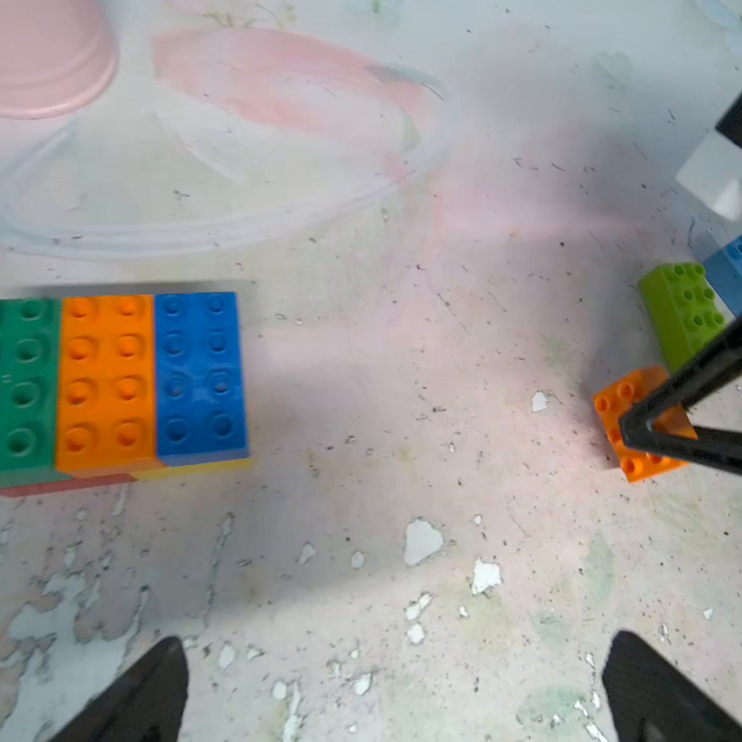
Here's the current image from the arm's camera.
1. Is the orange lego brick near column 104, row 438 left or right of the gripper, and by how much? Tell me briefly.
Looks like 105 mm left.
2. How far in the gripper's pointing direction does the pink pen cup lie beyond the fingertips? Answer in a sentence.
The pink pen cup is 184 mm ahead.
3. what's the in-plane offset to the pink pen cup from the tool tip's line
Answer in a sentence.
Translate 176 mm left and 133 mm up.
